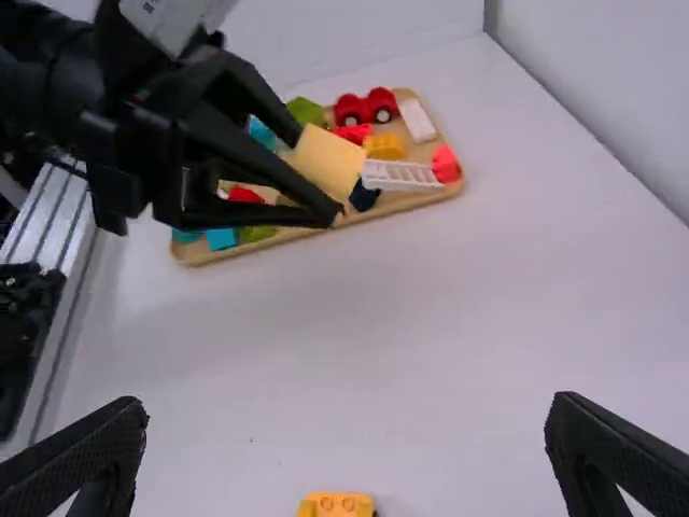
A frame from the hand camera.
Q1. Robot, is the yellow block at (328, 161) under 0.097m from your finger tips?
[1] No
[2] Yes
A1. [1]

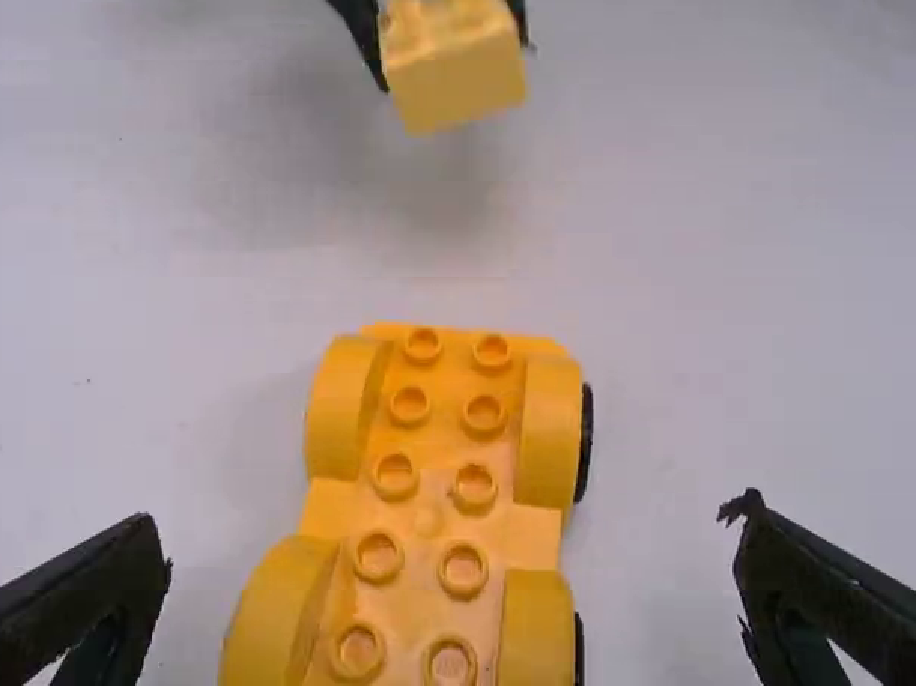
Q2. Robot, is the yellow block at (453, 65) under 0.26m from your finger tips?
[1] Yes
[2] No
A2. [1]

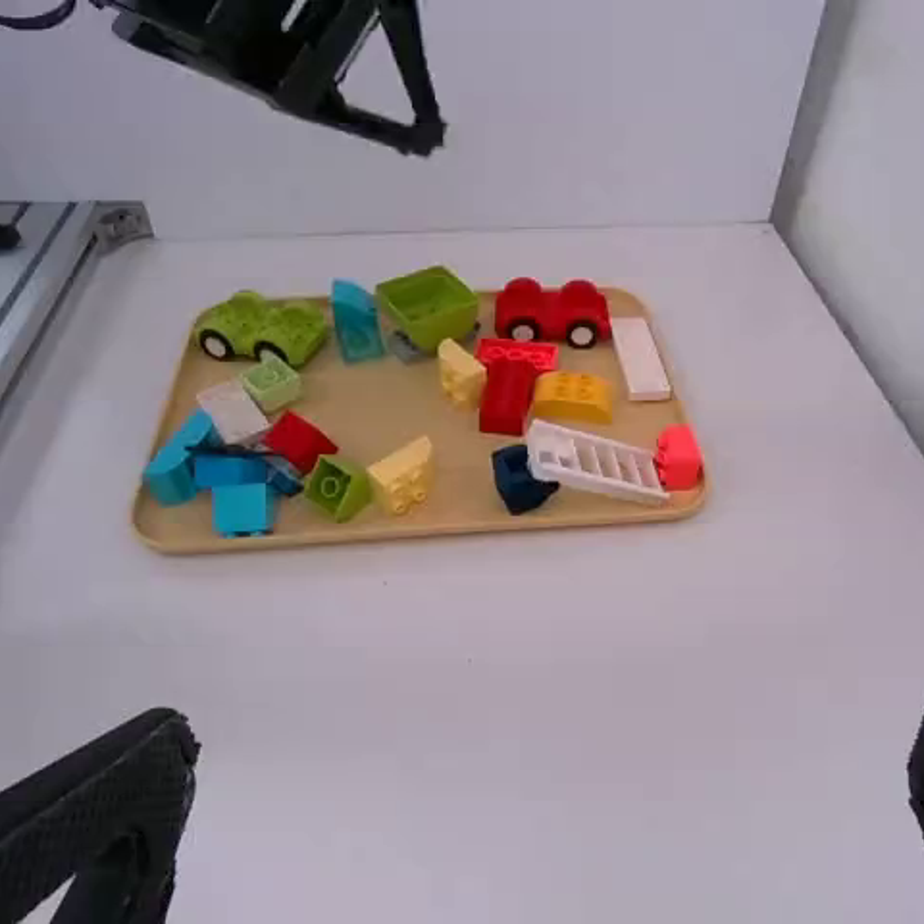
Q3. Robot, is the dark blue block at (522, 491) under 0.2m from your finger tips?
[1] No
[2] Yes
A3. [1]

